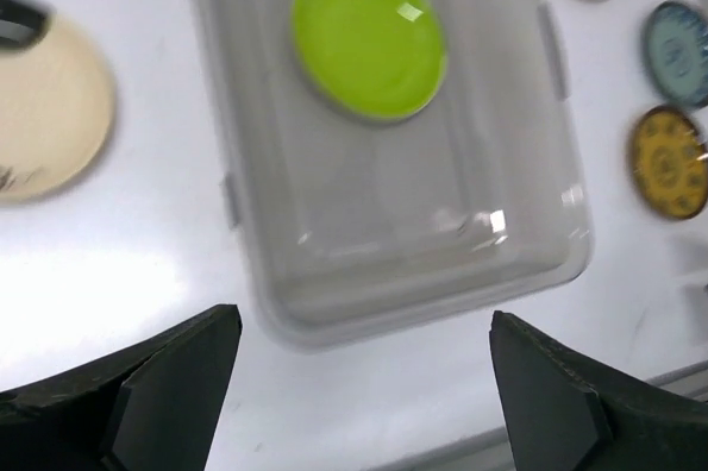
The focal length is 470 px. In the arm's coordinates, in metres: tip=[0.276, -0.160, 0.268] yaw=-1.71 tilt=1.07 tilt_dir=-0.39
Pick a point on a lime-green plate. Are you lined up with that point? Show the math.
Lime-green plate: pixel (369, 36)
Spot straight below the gripper: (263, 322)
Gap right in the image ≈ 0.096 m
Gap up in the image ≈ 0.267 m
Image right, in the arm's axes = (cos(yaw), sin(yaw)) = (cos(-1.71), sin(-1.71)) = (-0.139, -0.990)
Image up, in the arm's axes = (-sin(yaw), cos(yaw)) = (0.990, -0.139)
Move = gap right * image right + gap up * image up = 0.096 * (-0.139, -0.990) + 0.267 * (0.990, -0.139) = (0.251, -0.132) m
New position = tip + move = (0.276, -0.160) + (0.251, -0.132) = (0.527, -0.292) m
Distance to move = sqrt(0.251^2 + (-0.132)^2) = 0.284 m
Lined up (within 0.02 m)? 0.284 >= 0.02, so no
